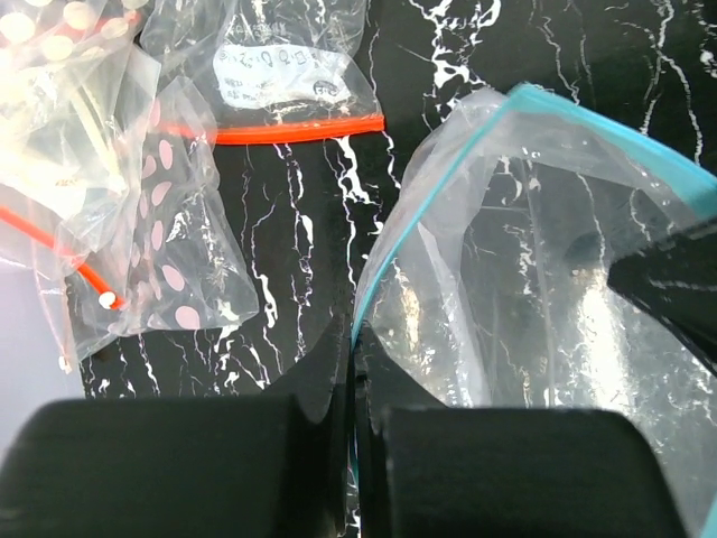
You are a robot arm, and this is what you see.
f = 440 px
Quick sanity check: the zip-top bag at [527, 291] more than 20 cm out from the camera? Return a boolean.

True

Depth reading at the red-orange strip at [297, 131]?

38.9 cm.

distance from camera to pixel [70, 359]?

50.3 cm.

